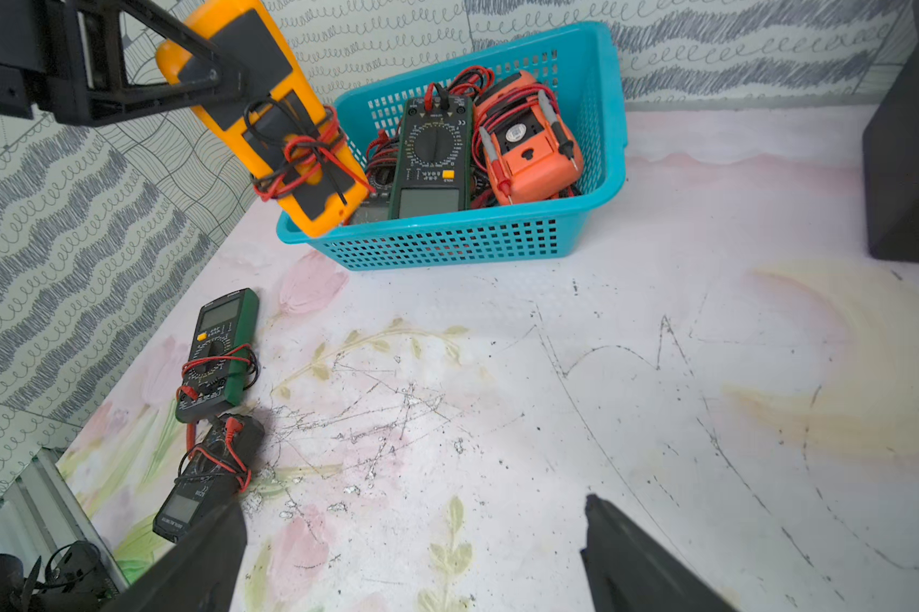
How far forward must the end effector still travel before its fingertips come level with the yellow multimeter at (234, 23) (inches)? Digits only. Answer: 7.0
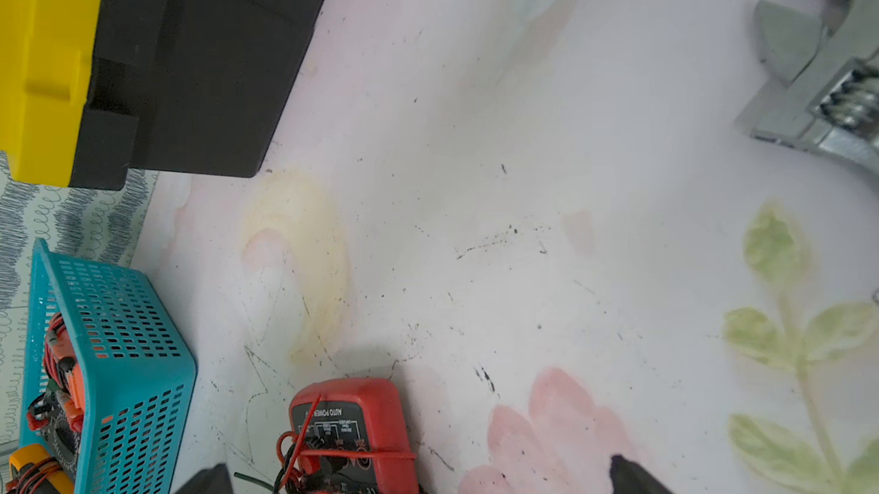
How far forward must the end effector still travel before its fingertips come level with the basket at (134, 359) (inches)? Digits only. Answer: 9.6
